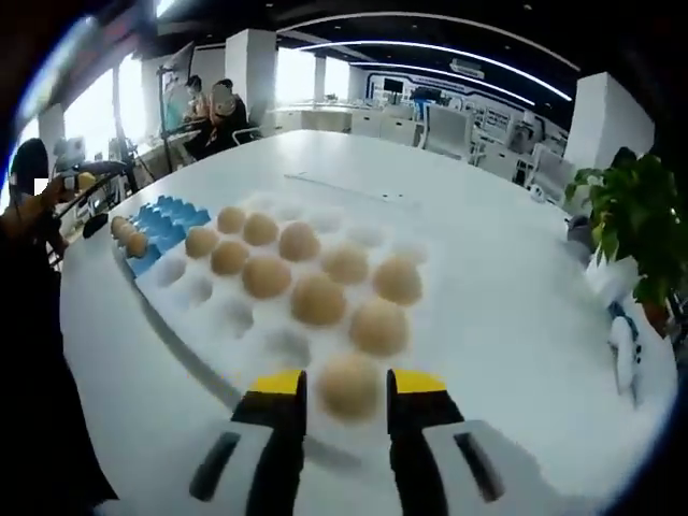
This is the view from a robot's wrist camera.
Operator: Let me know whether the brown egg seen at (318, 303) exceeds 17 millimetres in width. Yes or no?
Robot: yes
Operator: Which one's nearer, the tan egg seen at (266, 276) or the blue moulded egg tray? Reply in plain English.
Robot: Of the tan egg seen at (266, 276) and the blue moulded egg tray, the one in front from the camera's view is the tan egg.
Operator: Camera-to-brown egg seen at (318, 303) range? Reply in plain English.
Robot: Along the camera's viewing axis, the brown egg seen at (318, 303) is 164 millimetres out.
